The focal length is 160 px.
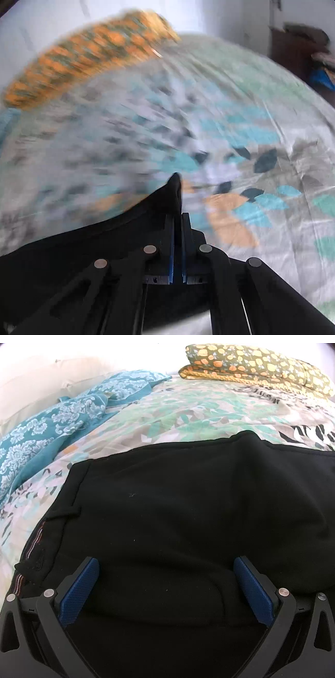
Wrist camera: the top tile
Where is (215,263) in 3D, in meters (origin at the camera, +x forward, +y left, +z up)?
(0.061, -0.022, -0.044)

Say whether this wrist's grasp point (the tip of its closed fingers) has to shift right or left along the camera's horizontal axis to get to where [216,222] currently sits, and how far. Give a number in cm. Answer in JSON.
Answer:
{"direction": "right", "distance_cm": 4.8}

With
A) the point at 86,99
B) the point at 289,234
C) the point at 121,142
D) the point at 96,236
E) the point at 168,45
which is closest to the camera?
the point at 289,234

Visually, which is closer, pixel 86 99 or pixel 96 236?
pixel 96 236

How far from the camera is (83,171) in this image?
25.3cm

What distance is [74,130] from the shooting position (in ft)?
1.13

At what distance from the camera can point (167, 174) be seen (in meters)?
0.21

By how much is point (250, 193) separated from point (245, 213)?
0.085 ft

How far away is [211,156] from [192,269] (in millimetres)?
172

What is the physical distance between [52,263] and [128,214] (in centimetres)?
15.0

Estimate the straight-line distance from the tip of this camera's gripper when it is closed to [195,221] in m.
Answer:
0.05

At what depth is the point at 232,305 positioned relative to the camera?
36 mm

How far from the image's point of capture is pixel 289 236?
130 millimetres

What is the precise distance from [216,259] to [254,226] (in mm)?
117

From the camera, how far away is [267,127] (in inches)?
8.80

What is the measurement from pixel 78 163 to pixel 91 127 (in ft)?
0.33

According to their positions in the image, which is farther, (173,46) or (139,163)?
(173,46)

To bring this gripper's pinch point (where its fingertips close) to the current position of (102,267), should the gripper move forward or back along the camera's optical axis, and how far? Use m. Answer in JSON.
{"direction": "back", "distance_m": 0.068}

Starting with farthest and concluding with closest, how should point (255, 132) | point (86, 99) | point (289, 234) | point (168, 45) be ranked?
point (168, 45), point (86, 99), point (255, 132), point (289, 234)

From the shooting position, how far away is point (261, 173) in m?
0.18

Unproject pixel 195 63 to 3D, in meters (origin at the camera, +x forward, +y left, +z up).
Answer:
(0.427, -0.084, 0.339)

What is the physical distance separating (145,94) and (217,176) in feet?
0.89

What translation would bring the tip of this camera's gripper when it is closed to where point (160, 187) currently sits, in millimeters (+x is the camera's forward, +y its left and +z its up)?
(75, 17, 19)

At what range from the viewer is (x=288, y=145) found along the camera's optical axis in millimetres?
196

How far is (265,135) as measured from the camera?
0.21 metres

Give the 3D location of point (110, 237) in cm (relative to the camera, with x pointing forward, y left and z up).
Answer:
(17.4, 7.2, -8.5)

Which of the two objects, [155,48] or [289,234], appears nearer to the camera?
[289,234]
